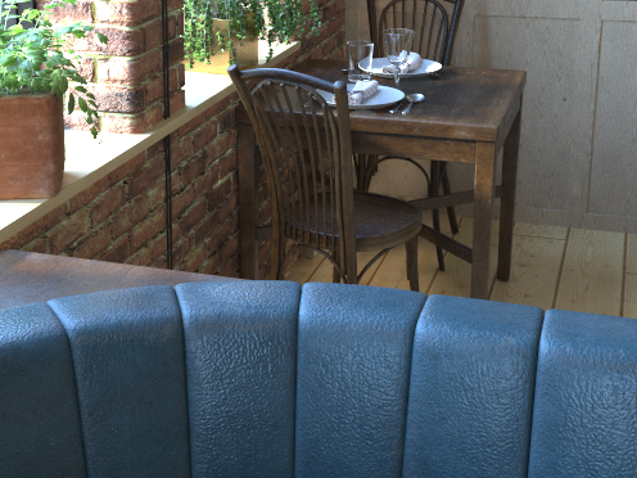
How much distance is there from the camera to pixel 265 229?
342cm

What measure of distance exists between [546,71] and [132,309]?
2954 millimetres

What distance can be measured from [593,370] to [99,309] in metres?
0.70

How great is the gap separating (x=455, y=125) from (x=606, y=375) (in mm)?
1584

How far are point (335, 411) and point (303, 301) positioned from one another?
0.55ft

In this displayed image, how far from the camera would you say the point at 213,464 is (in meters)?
1.69

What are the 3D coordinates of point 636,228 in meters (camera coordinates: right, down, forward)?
(1.19, -0.05, 4.41)

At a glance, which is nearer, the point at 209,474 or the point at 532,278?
the point at 209,474

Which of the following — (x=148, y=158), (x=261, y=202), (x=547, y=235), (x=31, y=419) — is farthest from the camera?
(x=547, y=235)

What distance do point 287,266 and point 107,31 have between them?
1.60 m

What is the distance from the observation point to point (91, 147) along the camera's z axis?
8.19 ft

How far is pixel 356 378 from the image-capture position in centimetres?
167

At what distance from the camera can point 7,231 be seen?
2011mm

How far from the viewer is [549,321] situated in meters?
1.67

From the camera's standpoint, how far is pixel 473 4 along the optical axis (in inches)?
169

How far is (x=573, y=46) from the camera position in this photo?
4250mm

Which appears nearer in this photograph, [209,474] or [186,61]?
[209,474]

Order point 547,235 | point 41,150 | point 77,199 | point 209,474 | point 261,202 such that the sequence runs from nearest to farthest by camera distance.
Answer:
point 209,474 → point 41,150 → point 77,199 → point 261,202 → point 547,235

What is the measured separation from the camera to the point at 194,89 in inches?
120

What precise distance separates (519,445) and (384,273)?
239 cm

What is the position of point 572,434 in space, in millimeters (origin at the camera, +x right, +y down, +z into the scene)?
(340, 261, 1600)

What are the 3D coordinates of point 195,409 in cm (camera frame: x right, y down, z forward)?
(-18, 25, 168)

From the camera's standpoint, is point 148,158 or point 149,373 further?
point 148,158
